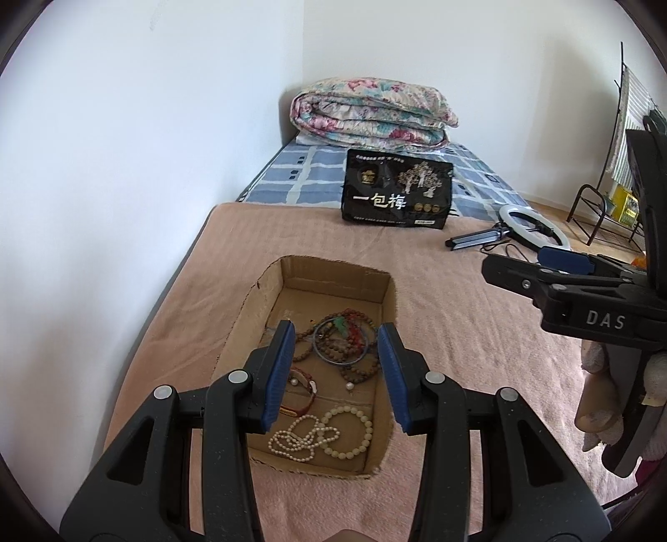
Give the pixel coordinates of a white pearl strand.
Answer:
[298, 440]

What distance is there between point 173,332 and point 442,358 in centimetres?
37.8

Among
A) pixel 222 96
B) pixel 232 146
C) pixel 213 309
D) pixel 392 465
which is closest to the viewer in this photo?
pixel 392 465

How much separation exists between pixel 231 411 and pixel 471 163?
1331 mm

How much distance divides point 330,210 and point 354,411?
0.427 metres

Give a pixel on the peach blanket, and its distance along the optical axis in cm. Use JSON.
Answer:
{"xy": [459, 334], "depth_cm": 33.5}

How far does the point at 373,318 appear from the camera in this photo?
350 mm

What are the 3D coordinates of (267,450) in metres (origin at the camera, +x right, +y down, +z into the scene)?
(-0.069, 0.194, 0.209)

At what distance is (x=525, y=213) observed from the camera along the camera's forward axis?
647 millimetres

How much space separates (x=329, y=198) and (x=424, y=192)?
0.249m

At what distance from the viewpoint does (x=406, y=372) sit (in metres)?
0.083

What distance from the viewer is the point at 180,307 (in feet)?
1.136

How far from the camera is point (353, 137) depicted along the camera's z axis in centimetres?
102.0

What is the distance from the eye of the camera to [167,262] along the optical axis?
39.0 cm

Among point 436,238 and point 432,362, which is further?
point 436,238

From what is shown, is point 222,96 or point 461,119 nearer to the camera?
point 222,96

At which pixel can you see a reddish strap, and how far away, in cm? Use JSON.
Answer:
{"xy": [302, 396], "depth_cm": 26.1}

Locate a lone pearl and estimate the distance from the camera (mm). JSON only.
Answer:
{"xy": [349, 387], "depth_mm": 269}

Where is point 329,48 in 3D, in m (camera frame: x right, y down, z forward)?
(-0.028, -1.235, 1.104)

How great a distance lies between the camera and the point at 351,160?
0.477 meters

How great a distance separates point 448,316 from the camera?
35.9 cm

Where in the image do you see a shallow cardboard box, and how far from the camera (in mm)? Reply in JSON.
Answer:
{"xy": [334, 279], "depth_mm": 366}

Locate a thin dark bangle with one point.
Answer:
(340,346)
